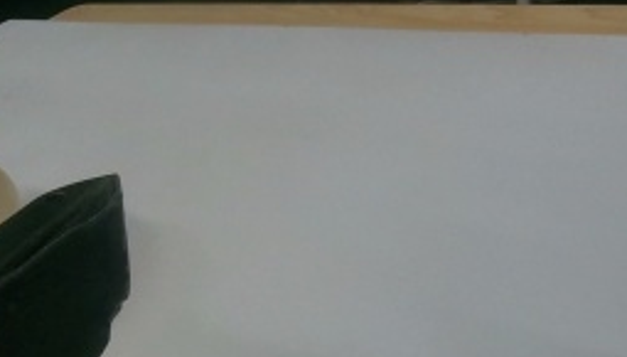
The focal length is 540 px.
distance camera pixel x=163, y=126 It's roughly 0.368 meters from the lens.
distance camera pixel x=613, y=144 It's roughly 0.263 meters from the lens.
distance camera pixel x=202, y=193 It's roughly 0.299 meters from the lens.
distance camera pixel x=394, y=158 It's roughly 0.290 meters from the lens.
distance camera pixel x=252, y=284 It's roughly 0.239 meters from the lens.
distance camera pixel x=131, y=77 It's roughly 0.443 meters from the lens.
